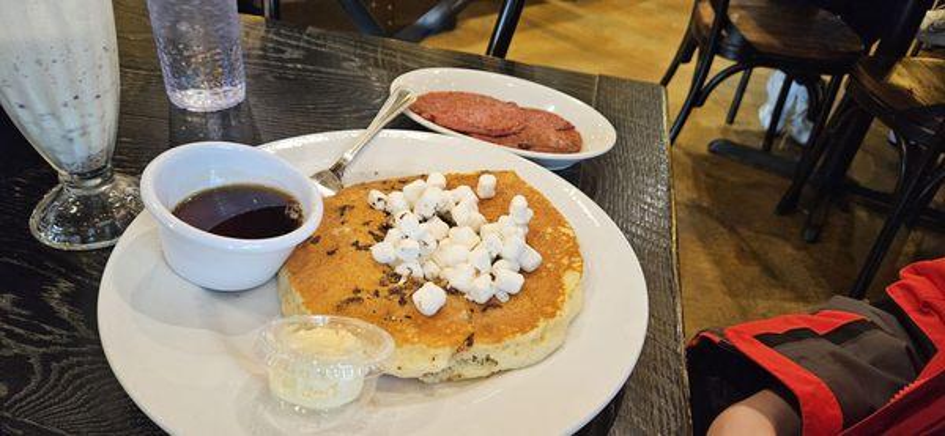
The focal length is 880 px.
Of the point at (x=476, y=156) and the pancake located at (x=459, y=320), which sits deeper in the scene?

point at (x=476, y=156)

Quick one: how much further out is the point at (x=361, y=51) than the plastic butter cup located at (x=323, y=361) in cm? Just the number.

34.7

Could you check if the metal fork located at (x=370, y=133) is closer to the camera than 90 centimetres? True or false?

True.

Find the distance between the plastic butter cup located at (x=323, y=361) and the metal fork located at (x=370, y=133). Measure in cm. Just the number.

22.1

I want to know how far the point at (x=476, y=156) is from the pancake located at (x=459, y=320). Measure in cm. Just the number.

17.1

